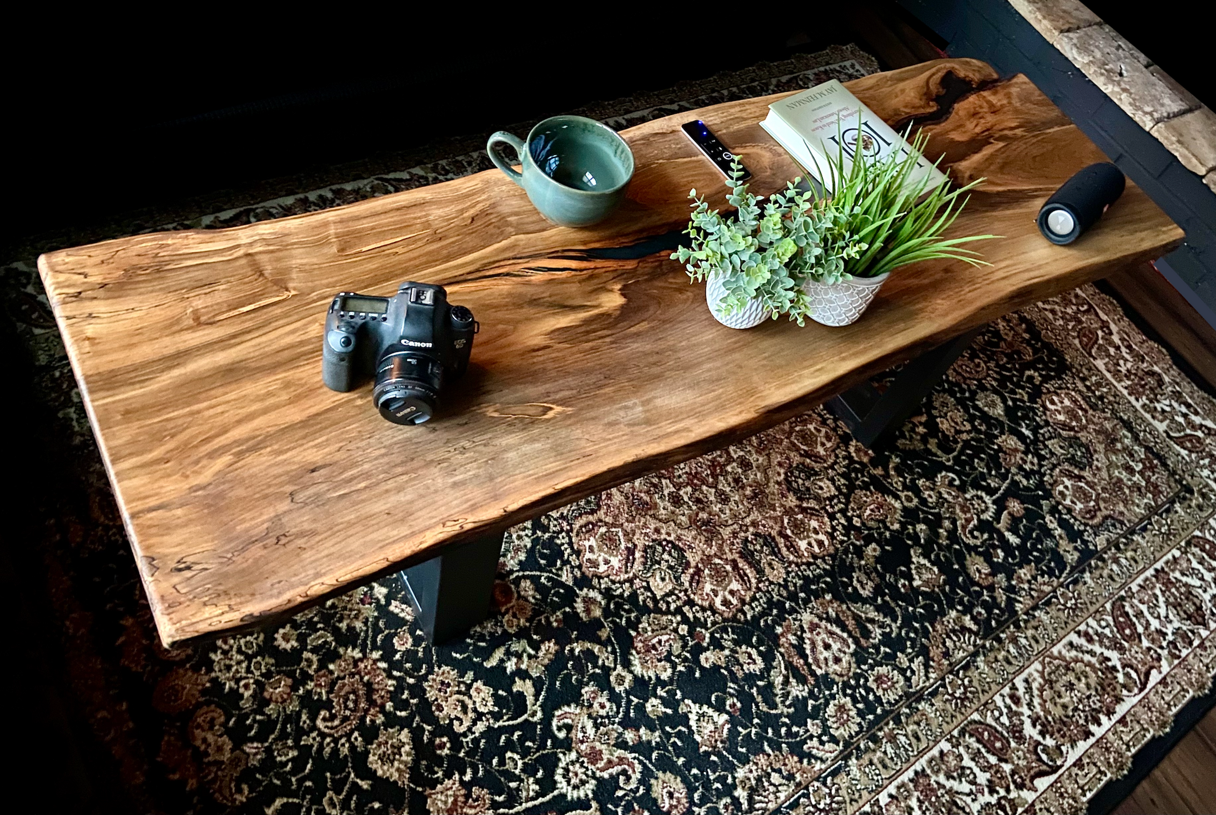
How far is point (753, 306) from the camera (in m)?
1.090
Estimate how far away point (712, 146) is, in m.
1.312
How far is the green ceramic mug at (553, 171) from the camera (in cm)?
114.5
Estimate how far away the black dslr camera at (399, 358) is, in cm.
88.2
